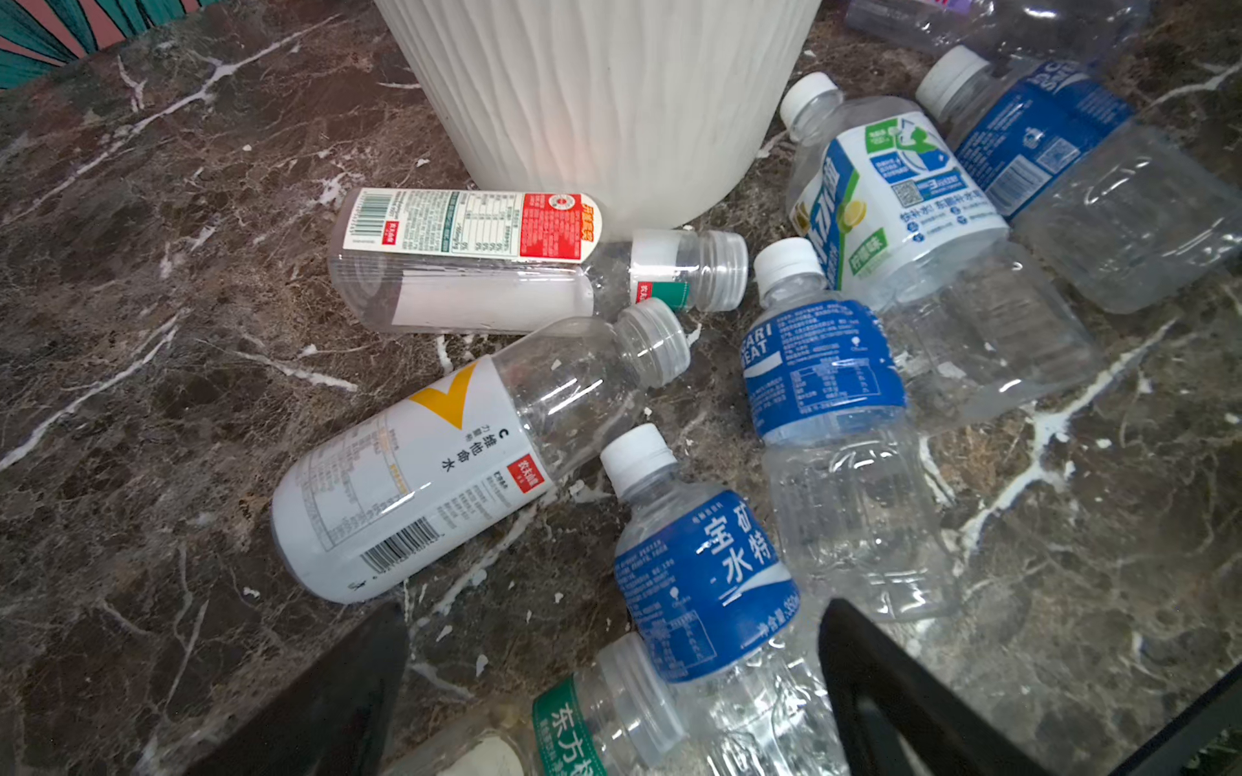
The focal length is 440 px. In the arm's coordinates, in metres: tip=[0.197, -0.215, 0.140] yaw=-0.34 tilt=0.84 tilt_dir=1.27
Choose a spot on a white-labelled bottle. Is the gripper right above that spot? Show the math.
White-labelled bottle: at (411, 480)
Where the gripper would land: (615, 586)
Offset right in the picture ≈ -0.078 m
Offset up in the picture ≈ 0.039 m
Picture right, in the arm's axes = (cos(yaw), sin(yaw)) = (cos(-0.34), sin(-0.34)) = (0.943, -0.333)
Picture up, in the arm's axes = (-sin(yaw), cos(yaw)) = (0.333, 0.943)
Move = offset right * picture right + offset up * picture up = -0.078 * (0.943, -0.333) + 0.039 * (0.333, 0.943) = (-0.061, 0.063) m
New position = tip + move = (0.197, -0.215) + (-0.061, 0.063) = (0.136, -0.152) m
Length of the move = sqrt((-0.061)^2 + 0.063^2) = 0.088 m
Lined up (within 0.02 m)? 0.088 >= 0.02, so no
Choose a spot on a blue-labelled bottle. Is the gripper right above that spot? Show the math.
Blue-labelled bottle: at (851, 499)
Where the gripper would land: (615, 586)
Offset right in the picture ≈ 0.092 m
Offset up in the picture ≈ 0.031 m
Picture right, in the arm's axes = (cos(yaw), sin(yaw)) = (cos(-0.34), sin(-0.34)) = (0.943, -0.333)
Picture up, in the arm's axes = (-sin(yaw), cos(yaw)) = (0.333, 0.943)
Move = offset right * picture right + offset up * picture up = 0.092 * (0.943, -0.333) + 0.031 * (0.333, 0.943) = (0.097, -0.001) m
New position = tip + move = (0.197, -0.215) + (0.097, -0.001) = (0.294, -0.216) m
Length of the move = sqrt(0.097^2 + (-0.001)^2) = 0.097 m
Lined up (within 0.02 m)? 0.097 >= 0.02, so no
